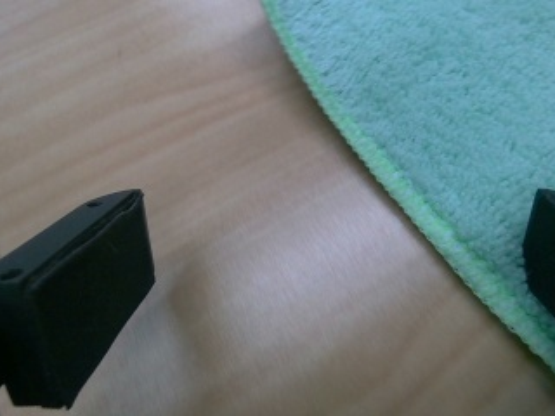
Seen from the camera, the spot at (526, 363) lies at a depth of 8.3 centimeters.
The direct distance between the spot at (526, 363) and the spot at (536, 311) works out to 1.5 centimeters.
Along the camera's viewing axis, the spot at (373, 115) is 10.2 centimeters out.
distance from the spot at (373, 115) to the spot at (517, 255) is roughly 5.1 centimeters
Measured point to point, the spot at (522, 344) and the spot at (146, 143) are 12.1 centimeters apart.
